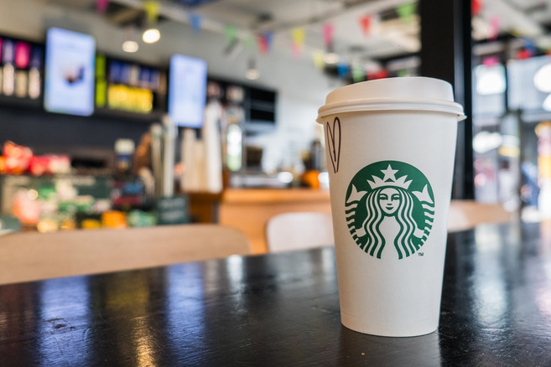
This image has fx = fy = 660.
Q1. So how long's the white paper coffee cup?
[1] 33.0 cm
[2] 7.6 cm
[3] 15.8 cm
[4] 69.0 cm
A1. [3]

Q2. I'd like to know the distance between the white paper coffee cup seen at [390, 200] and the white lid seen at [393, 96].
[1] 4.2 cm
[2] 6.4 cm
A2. [2]

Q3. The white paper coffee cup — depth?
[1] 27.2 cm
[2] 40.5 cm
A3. [2]

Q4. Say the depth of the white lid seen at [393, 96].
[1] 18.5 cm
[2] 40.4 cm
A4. [2]

